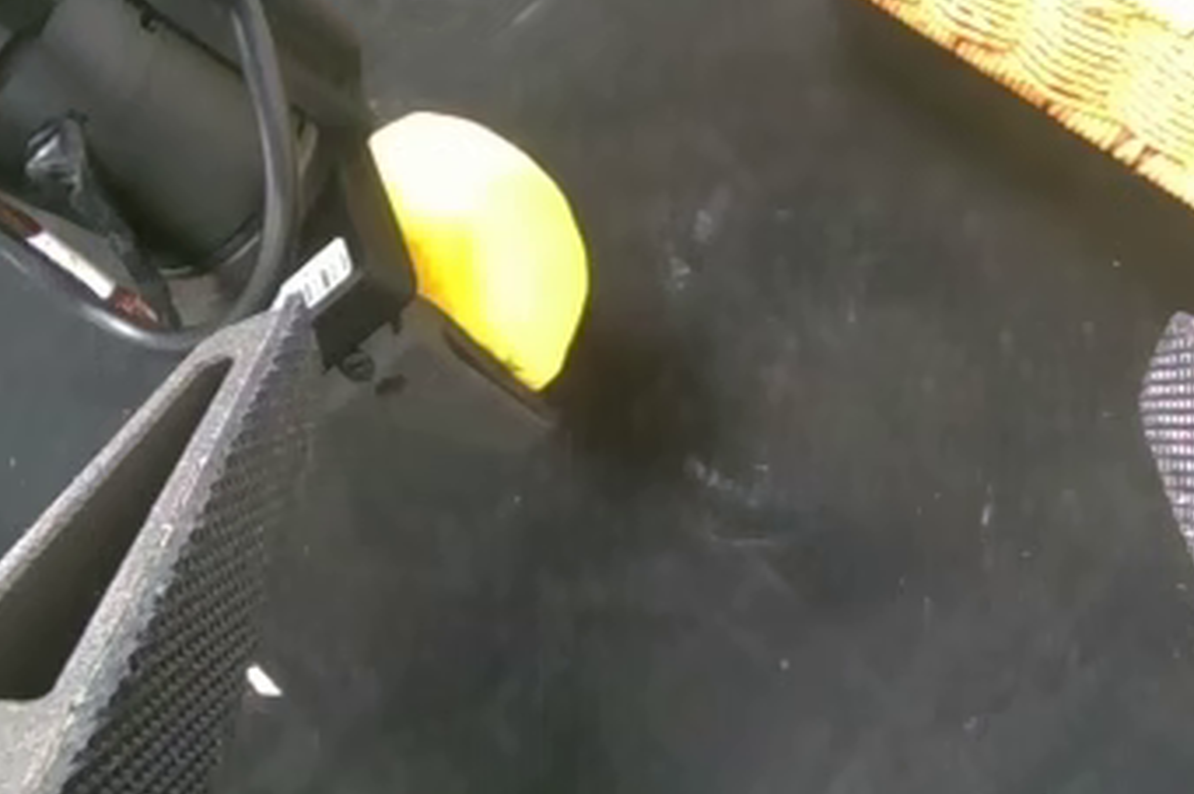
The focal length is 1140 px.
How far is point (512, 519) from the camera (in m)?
0.314
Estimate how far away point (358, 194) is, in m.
0.232
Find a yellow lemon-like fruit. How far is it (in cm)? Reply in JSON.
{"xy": [495, 246], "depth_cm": 27.7}
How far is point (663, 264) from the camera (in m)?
0.330
